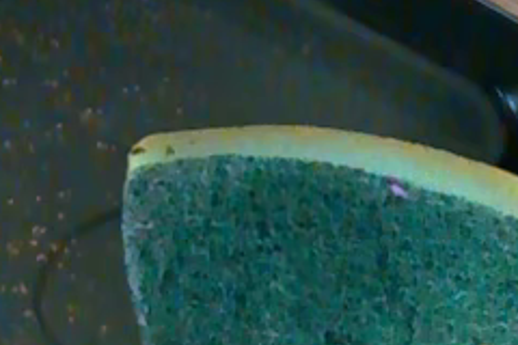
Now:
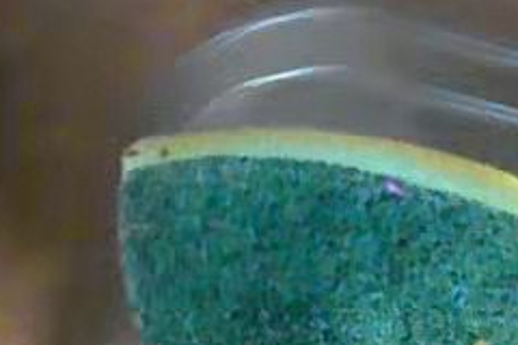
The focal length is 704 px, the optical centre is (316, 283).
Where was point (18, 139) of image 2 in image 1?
hidden
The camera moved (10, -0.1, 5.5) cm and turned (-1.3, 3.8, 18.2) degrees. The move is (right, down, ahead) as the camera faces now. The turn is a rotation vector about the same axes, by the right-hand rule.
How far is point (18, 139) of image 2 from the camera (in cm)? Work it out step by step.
Same point in image 1: hidden, so can't triangulate
Depth by eye ≈ 17.2 cm
